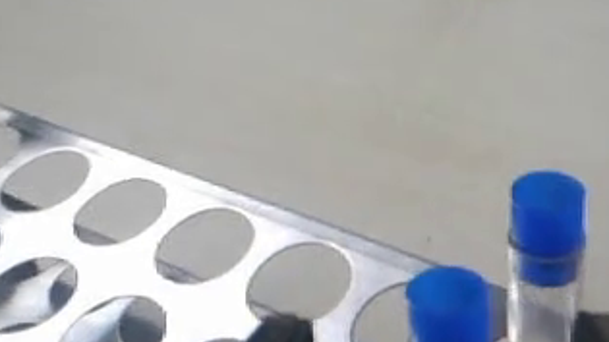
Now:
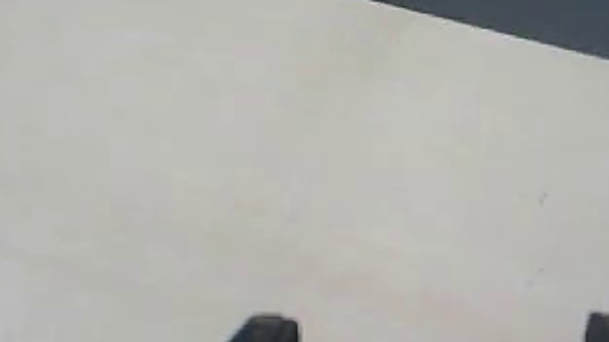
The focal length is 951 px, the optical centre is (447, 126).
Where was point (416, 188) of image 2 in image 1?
[539, 80]
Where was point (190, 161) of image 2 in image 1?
[333, 68]
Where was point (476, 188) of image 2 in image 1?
[596, 78]
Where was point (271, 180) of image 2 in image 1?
[406, 80]
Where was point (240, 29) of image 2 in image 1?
out of view
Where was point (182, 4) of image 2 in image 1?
out of view
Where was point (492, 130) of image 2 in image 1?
out of view
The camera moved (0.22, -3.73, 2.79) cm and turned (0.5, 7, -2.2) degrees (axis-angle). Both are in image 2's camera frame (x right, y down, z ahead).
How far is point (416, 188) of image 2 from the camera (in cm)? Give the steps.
Match in image 1: (539, 80)
Lens distortion: small
Corrected for the turn = (539, 80) rotated by (-0.5, -7, 2.2) degrees = (424, 90)
Shift in y = 90 − 188 = -98 px
Pixels from centre = 90 − 126 = -36 px
Depth = (focal length × move down − pixels from centre × move ahead) / shift = (951 × (-3.73) − (-36) × 2.79) / (-98) = (-3547.23 − (-100.44)) / (-98) = -3446.79 / (-98) = 35.2 cm
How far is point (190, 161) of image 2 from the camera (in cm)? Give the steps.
Match in image 1: (333, 68)
Lens distortion: small
Corrected for the turn = (333, 68) rotated by (-0.5, -7, 2.2) degrees = (215, 68)
Shift in y = 68 − 161 = -93 px
Pixels from centre = 68 − 126 = -58 px
Depth = (focal length × move down − pixels from centre × move ahead) / shift = (951 × (-3.73) − (-58) × 2.79) / (-93) = (-3547.23 − (-161.82)) / (-93) = -3385.41 / (-93) = 36.4 cm
